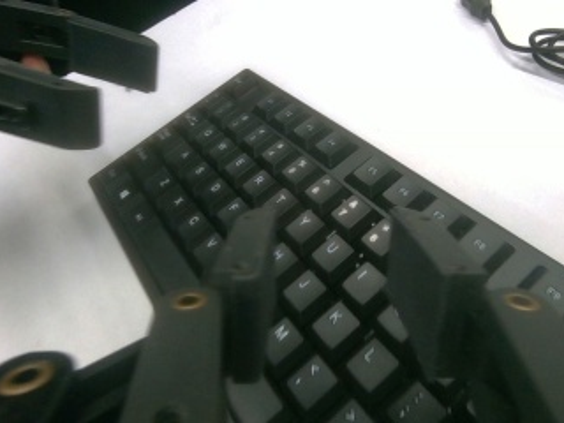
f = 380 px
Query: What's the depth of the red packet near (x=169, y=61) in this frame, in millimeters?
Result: I don't see the red packet anywhere in the frame.
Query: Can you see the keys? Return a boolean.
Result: true
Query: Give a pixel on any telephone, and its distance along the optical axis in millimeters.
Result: I don't see any telephone in this image.
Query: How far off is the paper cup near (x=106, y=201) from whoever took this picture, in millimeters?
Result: I'd need a view that shows the paper cup, and this one doesn't.
